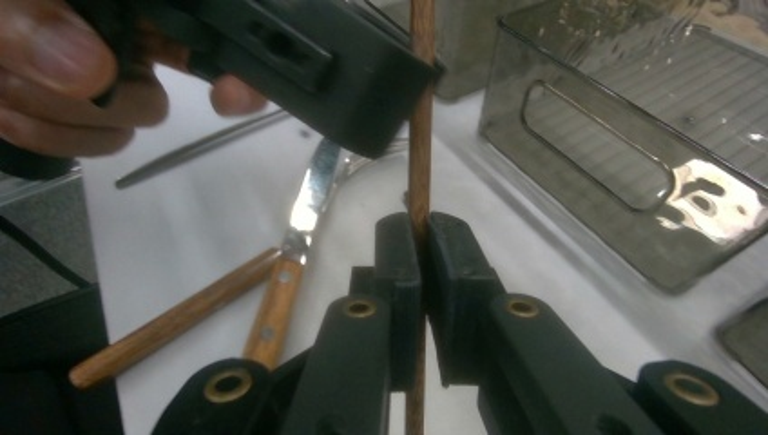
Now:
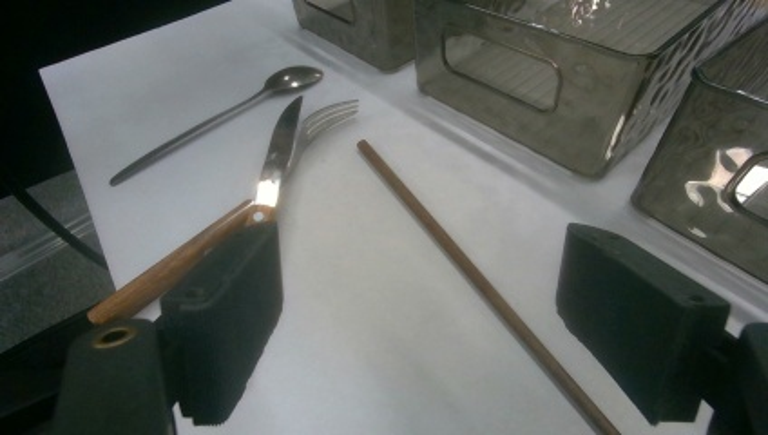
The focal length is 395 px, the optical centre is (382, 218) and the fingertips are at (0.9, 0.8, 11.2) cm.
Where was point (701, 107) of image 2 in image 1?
out of view
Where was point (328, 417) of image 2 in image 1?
out of view
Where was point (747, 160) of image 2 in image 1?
out of view
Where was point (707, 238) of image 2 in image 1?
out of view
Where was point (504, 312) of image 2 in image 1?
out of view
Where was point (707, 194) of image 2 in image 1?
out of view
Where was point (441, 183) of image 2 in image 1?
[495, 263]
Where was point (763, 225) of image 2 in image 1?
out of view
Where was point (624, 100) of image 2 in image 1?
[747, 234]
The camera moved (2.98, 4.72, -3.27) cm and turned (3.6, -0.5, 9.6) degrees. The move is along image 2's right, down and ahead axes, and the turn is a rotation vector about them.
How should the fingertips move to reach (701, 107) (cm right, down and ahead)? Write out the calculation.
In image 1: out of view, so can't triangulate
Depth by eye ≈ 15.5 cm
Right of the camera ≈ 12.7 cm
Down from the camera ≈ -4.4 cm
From the fingertips = (right, down, depth) − fingertips = (12.7, -4.4, 15.5) − (0.9, 0.8, 11.2) = (11.8, -5.2, 4.3) cm
Between the fingers? no
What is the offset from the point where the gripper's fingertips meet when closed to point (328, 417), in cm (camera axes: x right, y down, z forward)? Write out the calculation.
In image 1: out of view, so can't triangulate
Depth by eye ≈ 16.1 cm
Right of the camera = (x − centre x) × depth / focal length = (328 − 382) × 16.1 / 395 = -2.2 cm
Down from the camera = (y − centre y) × depth / focal length = (417 − 218) × 16.1 / 395 = 8.1 cm
From the fingertips = (right, down, depth) − fingertips = (-2.2, 8.1, 16.1) − (0.9, 0.8, 11.2) = (-3.1, 7.3, 4.9) cm
Between the fingers? no
